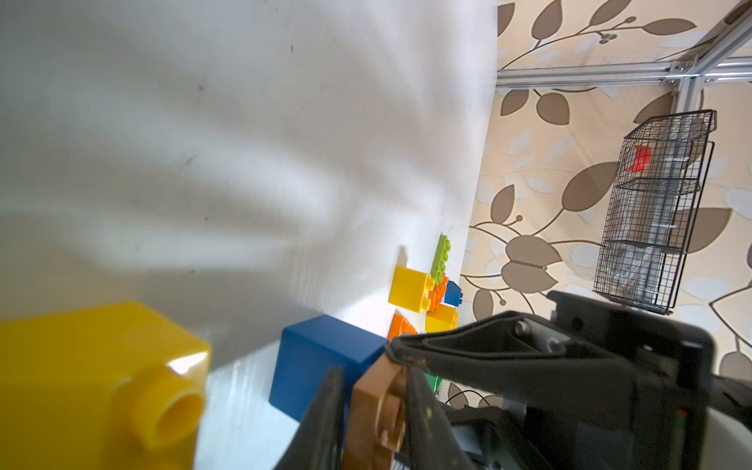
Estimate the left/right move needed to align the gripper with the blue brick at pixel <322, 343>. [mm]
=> 21 left
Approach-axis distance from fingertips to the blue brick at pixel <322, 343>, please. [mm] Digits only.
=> 14
